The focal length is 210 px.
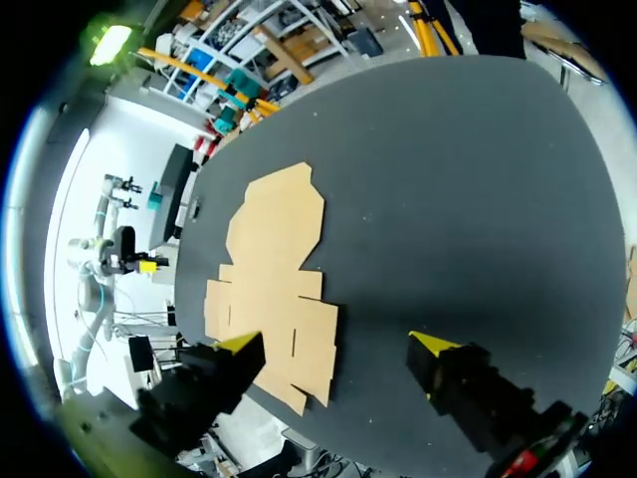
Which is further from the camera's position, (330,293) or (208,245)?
(208,245)

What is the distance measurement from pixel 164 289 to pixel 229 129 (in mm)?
2446

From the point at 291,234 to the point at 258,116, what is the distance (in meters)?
2.515

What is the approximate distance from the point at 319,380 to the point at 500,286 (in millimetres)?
251

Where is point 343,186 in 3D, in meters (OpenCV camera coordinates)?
(0.015, -0.097, 0.283)

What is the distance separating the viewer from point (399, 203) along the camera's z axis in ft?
0.769

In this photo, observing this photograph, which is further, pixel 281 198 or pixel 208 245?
pixel 208 245

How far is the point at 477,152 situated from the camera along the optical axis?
0.605 ft

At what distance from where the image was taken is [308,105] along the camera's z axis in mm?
376

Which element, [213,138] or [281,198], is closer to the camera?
[281,198]

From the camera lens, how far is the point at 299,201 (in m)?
0.325

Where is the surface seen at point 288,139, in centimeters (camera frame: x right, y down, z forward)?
(-9.5, -24.4, 38.4)

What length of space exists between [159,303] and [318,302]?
10.466 feet

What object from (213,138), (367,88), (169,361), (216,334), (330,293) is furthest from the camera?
(213,138)

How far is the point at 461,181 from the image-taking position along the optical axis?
19.5 centimetres

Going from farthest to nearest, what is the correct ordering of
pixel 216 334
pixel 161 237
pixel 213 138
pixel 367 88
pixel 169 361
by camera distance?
pixel 213 138
pixel 169 361
pixel 161 237
pixel 216 334
pixel 367 88

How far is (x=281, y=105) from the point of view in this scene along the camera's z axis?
1951 millimetres

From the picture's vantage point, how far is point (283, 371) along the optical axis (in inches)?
11.42

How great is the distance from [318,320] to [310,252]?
0.095m

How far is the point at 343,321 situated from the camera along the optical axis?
0.251m

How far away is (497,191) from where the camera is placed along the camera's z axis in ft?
0.557

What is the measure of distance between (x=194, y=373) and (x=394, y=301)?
8.02 inches

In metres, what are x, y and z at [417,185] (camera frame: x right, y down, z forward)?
(0.100, -0.083, 0.224)
